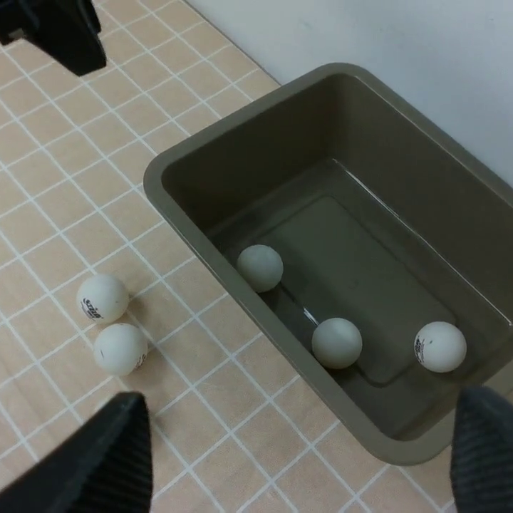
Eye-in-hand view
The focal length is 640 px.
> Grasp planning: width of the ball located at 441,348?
0.04 m
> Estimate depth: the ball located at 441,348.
0.49 m
